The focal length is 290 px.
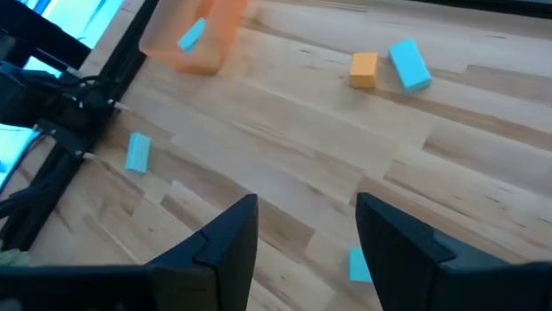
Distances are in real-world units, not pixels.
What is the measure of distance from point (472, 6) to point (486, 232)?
264mm

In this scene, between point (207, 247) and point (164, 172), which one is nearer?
point (207, 247)

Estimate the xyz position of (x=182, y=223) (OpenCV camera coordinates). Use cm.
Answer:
(-13.4, 9.8, 41.5)

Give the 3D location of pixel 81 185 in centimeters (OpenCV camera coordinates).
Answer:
(-35.5, 5.5, 53.0)

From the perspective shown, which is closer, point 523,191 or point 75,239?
point 523,191

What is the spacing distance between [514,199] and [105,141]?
613 millimetres

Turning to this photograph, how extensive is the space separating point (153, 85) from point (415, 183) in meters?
0.464

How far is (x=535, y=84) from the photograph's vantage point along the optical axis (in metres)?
0.291

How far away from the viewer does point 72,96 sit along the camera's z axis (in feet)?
1.653

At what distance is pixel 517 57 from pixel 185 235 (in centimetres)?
45.7

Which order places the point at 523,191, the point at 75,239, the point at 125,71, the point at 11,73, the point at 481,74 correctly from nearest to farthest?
the point at 523,191, the point at 481,74, the point at 11,73, the point at 75,239, the point at 125,71

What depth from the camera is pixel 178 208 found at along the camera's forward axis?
1.395ft

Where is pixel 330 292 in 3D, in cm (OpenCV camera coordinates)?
(5.9, 14.9, 31.1)

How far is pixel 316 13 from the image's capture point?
1.420ft

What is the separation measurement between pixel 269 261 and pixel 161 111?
31.9 cm

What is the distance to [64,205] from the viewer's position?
0.532m

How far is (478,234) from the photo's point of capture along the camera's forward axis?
0.896 ft

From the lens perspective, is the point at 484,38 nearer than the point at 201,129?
Yes

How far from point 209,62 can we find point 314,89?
179mm

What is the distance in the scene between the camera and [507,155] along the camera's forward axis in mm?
282

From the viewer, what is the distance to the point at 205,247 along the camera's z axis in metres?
0.066

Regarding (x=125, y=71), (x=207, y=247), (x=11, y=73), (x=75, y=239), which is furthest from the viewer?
(x=125, y=71)

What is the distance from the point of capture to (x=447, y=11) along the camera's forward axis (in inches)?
13.84
